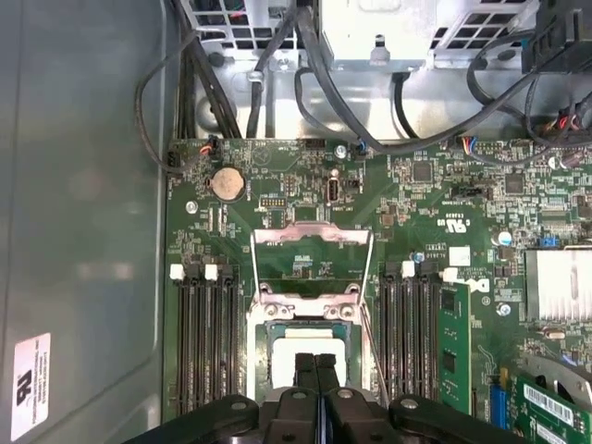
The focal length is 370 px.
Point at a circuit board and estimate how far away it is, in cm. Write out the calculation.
Pixel: (449, 217)
Opposite edges: (168, 278), (525, 285)
Size in the image = √((525 − 168)² + (285 − 278)²) = 357 px
True size ≈ 21.8 cm
Depth = focal length × true size ÷ size in the image = 370 × 21.8 ÷ 357 = 22.6 cm
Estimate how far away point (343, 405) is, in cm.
10.4
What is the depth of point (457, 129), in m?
0.222
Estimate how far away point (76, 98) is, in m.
0.138
